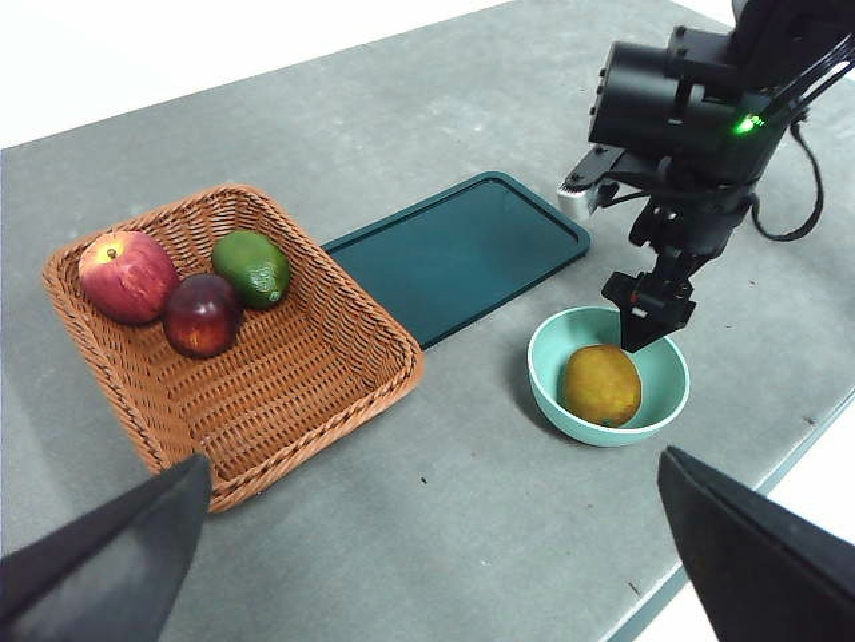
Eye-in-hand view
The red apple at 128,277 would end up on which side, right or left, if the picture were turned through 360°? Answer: left
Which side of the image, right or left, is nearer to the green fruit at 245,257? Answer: left
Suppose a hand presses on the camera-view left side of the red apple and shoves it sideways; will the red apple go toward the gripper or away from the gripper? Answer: toward the gripper
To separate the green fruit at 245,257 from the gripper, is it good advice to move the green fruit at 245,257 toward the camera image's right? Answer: no
